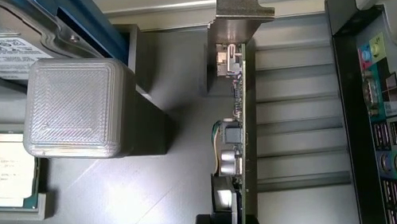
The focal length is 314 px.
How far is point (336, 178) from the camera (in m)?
0.218
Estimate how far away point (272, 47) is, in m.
0.235
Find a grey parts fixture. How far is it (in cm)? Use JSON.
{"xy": [149, 206], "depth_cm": 21.5}
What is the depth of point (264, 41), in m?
0.236
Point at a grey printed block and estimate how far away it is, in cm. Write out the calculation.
Location: (77, 107)
Endpoints: (96, 59), (96, 157)
Size in pixels = 157 - 59 = 98 px
Physical size ≈ 2.7 cm
Distance = focal length * physical size / size in pixels = 314 * 2.7 / 98 = 8.7 cm
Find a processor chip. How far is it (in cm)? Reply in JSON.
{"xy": [3, 170], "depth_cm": 20.7}
